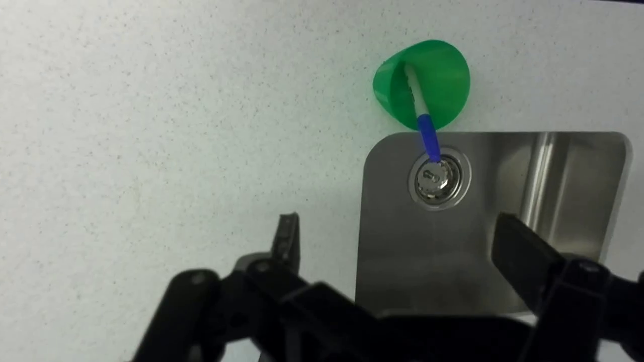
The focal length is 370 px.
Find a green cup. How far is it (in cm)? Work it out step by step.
Location: (436, 59)
Edge pixels: (388, 112), (464, 58)
Size in pixels = √((464 − 388)² + (112 − 58)²) = 93 px
Actual size ≈ 8.0 cm
Distance from the camera = focal length × actual size ÷ size in pixels = 370 × 8.0 ÷ 93 = 31.8 cm
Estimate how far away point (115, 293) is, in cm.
39.7
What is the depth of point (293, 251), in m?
0.134
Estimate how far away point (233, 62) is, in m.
0.357
